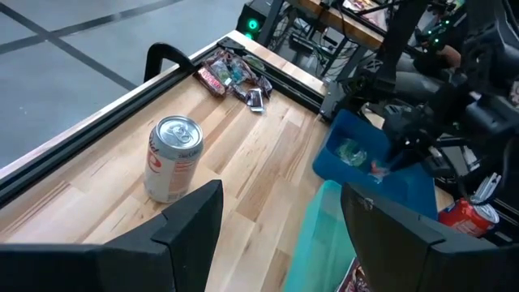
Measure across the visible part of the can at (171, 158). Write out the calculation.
Real span: about 6.1 cm
Opposite edges: (146, 156), (197, 162)
Span in the image = sqrt((197 - 146)^2 + (162 - 156)^2) = 51 px
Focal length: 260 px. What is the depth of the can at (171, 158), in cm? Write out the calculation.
Depth = focal length * real span / span in the image = 260 * 6.1 / 51 = 31.1 cm
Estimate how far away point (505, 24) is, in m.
0.39
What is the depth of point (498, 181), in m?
0.62
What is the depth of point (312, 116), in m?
0.68
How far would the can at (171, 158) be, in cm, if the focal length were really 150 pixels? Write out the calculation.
Depth = focal length * real span / span in the image = 150 * 6.1 / 51 = 17.9 cm
